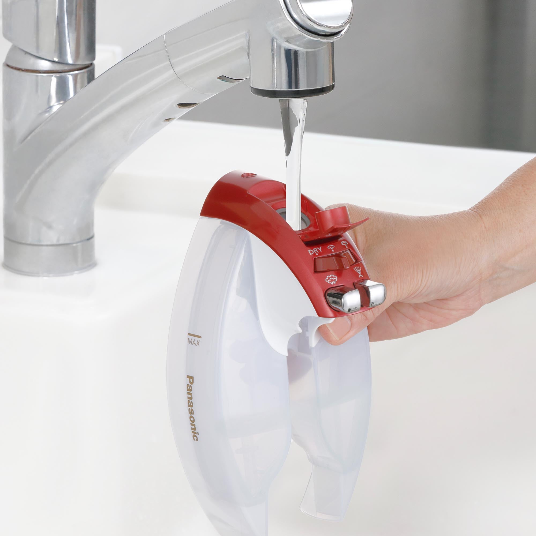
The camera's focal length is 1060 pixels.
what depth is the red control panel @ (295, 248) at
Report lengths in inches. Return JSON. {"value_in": 23.7}
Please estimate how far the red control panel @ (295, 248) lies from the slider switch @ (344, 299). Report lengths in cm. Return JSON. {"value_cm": 4.4}
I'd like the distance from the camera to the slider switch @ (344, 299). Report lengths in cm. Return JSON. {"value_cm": 57.9}
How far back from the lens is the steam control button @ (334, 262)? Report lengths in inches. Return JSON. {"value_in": 23.6}
